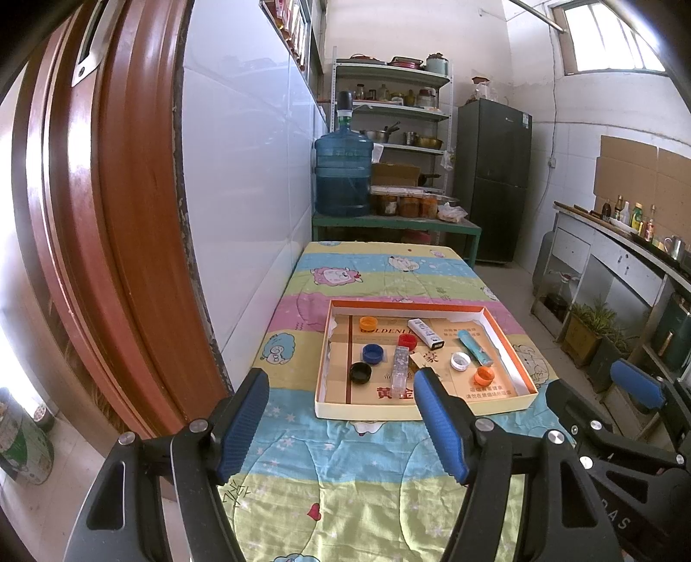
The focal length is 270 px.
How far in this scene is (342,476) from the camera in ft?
0.75

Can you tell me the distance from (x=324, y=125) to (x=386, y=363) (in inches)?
63.61

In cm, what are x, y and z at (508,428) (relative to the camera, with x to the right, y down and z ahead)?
(21.3, 16.2, 26.3)

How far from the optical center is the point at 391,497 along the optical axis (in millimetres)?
207

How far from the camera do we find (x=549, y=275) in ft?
4.21

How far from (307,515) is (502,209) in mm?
2443

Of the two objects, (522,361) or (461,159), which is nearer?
(522,361)

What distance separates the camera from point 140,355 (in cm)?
15.9

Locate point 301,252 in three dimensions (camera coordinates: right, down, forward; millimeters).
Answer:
(-131, -160, 839)

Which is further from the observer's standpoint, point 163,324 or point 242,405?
point 163,324

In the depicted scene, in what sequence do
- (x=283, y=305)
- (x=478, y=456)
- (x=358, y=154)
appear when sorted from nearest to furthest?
(x=478, y=456) → (x=283, y=305) → (x=358, y=154)

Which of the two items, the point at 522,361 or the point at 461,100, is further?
the point at 461,100

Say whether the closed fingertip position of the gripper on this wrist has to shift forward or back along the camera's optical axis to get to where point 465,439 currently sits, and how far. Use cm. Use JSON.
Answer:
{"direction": "back", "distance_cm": 6.3}

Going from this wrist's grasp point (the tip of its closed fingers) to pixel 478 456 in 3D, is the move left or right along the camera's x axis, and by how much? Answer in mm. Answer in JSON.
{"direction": "right", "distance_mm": 41}

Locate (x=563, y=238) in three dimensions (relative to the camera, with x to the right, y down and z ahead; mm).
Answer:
(1275, -364, 1100)

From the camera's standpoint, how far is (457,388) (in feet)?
1.08

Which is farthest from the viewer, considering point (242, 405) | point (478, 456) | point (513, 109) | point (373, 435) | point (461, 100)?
point (461, 100)

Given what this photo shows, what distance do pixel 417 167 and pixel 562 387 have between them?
51.12 inches

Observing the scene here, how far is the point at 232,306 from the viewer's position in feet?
1.01

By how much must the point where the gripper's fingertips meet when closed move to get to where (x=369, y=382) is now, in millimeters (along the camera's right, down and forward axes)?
(36, 73, 213)

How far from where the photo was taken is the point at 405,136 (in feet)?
6.46

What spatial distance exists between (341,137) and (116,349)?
1126 mm

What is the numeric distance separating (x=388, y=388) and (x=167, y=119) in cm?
38.0

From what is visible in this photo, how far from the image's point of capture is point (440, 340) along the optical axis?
395mm

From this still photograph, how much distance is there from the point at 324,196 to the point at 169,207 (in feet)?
3.43

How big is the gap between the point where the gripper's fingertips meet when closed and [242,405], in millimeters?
58

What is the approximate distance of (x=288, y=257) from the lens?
636 mm
